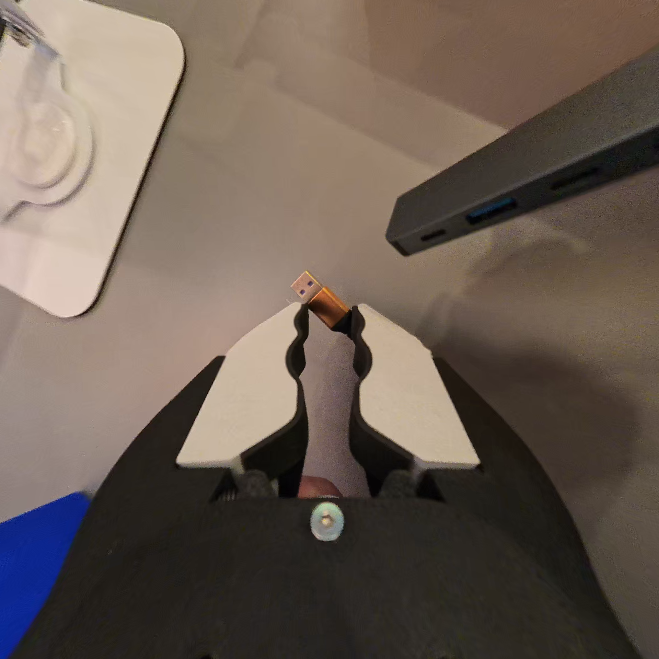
**Question:** Check whether the distance from the camera to the blue port near x=491, y=210 is below 2 in. Yes or no?
**Answer:** no

**Question:** hey which is further back, the USB plug near x=321, y=299 or the dark hub near x=528, y=185
**Answer:** the USB plug

**Question:** Check whether the distance from the camera to pixel x=392, y=249 exceeds 3 in. Yes or no?
**Answer:** yes

**Question:** Measure pixel x=392, y=249 to the dark hub near x=528, y=185, straight line.
**Answer:** approximately 4.2 in

